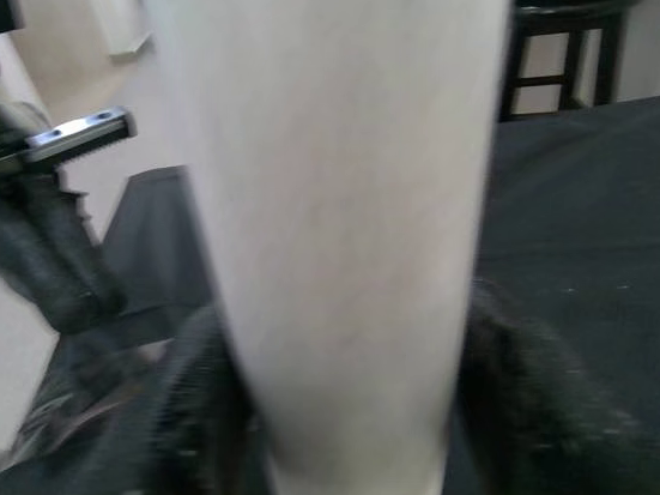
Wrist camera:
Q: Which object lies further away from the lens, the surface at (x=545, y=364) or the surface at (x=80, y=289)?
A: surface at (x=80, y=289)
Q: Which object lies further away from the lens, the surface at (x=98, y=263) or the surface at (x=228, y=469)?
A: surface at (x=98, y=263)
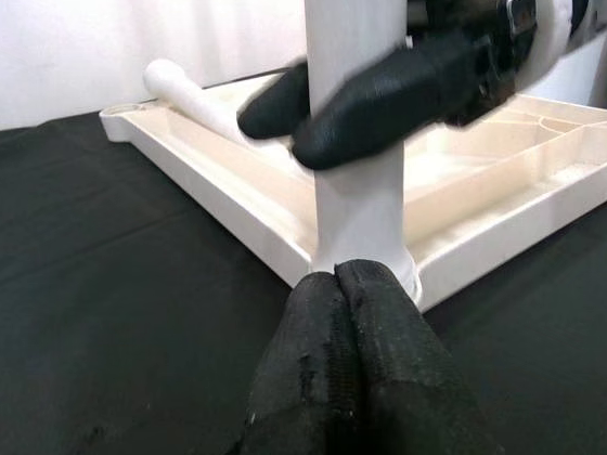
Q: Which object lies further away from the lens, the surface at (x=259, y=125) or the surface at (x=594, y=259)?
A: surface at (x=594, y=259)
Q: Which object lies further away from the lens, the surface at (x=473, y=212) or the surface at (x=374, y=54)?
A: surface at (x=473, y=212)
